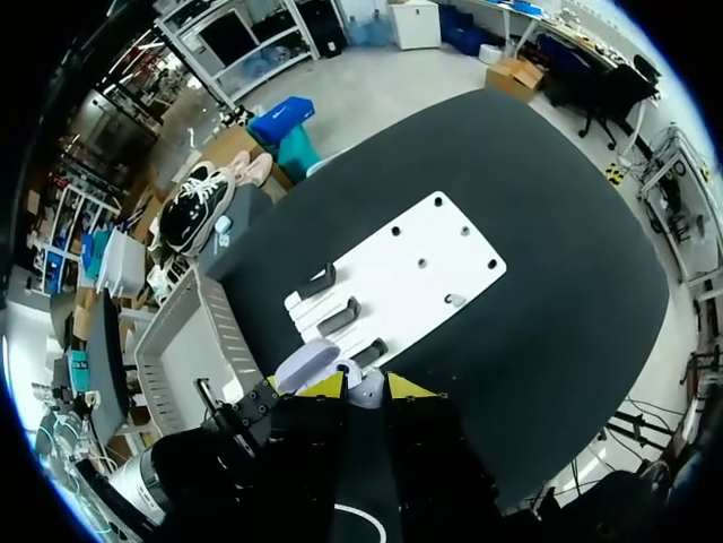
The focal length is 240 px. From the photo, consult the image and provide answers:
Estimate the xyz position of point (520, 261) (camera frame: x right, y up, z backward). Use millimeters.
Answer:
(225, 32, -297)

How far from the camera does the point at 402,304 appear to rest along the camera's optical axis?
0.32m

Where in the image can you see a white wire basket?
(191, 351)

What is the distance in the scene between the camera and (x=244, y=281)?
0.39m

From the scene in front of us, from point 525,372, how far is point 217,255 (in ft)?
2.49

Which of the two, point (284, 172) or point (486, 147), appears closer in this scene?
point (486, 147)

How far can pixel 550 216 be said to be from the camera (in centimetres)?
29.6

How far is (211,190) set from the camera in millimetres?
554

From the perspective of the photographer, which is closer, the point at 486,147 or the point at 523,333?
the point at 523,333

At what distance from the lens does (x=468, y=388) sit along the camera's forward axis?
28.0cm

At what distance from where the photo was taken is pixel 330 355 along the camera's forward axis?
0.14 metres

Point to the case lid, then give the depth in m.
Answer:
(306, 364), 0.131 m

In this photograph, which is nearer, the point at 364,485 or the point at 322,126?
the point at 364,485

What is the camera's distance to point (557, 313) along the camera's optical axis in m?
0.27

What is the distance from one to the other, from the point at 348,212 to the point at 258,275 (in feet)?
0.63

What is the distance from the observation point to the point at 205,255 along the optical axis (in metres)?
0.60

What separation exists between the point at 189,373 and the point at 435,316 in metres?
0.51

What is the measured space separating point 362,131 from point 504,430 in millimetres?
1673

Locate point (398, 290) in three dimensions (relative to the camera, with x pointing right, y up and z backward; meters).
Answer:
(0.043, -0.008, -0.321)
